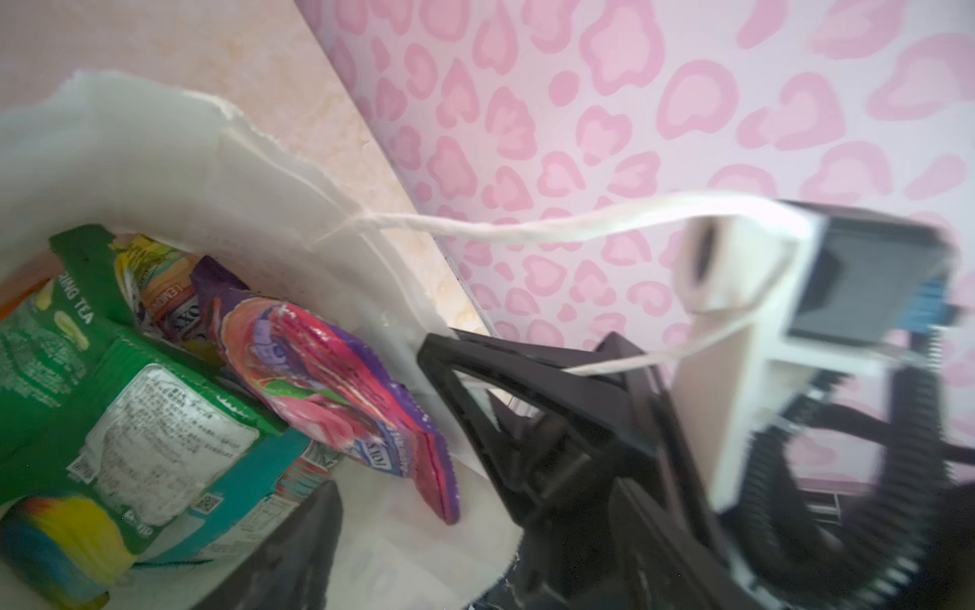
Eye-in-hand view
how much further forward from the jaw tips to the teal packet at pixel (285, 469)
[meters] Roughly 0.095 m
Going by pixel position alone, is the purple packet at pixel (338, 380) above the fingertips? Yes
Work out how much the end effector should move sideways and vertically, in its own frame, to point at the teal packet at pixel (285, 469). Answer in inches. Left: 4.8 in, then down: 4.0 in
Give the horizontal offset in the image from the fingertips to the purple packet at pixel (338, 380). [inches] Left: 2.1 in
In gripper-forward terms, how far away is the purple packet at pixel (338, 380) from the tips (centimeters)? Roughly 4.8 cm
